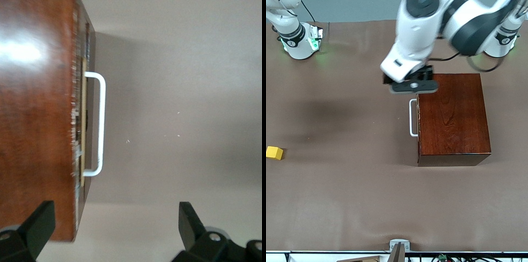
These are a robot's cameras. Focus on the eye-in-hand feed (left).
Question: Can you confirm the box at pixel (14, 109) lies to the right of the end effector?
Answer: no

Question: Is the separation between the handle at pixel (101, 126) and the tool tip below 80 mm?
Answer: no

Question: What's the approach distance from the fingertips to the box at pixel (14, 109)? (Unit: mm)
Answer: 110

